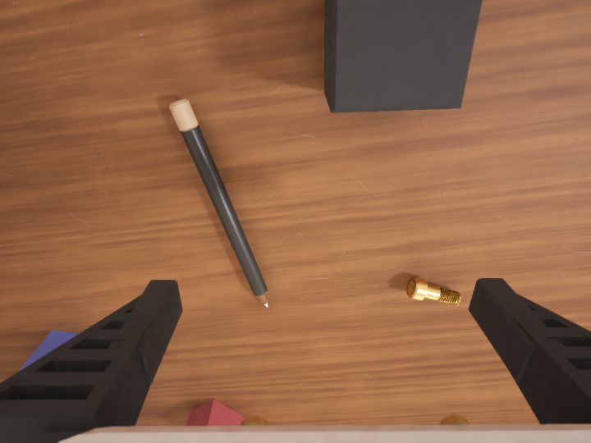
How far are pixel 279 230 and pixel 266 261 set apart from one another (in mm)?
22

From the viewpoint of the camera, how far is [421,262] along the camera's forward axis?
0.19 metres

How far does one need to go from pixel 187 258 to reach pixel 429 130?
5.63 inches

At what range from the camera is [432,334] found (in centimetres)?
22.2

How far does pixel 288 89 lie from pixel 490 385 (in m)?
0.25

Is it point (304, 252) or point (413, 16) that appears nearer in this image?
point (413, 16)

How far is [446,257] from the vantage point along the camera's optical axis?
0.19 metres

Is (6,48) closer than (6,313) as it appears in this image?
Yes

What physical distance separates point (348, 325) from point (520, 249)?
0.353 feet

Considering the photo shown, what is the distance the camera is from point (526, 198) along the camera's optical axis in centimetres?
17.3

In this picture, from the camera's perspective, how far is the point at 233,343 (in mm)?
229

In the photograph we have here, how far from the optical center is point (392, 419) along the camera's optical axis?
0.886ft

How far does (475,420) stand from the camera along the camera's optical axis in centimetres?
26.9

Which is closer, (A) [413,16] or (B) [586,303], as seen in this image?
(A) [413,16]

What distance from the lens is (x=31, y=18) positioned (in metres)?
0.14

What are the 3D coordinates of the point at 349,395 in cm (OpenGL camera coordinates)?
(4.0, -13.0, -25.6)

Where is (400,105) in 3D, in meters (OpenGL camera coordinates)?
(0.034, 0.037, -0.110)

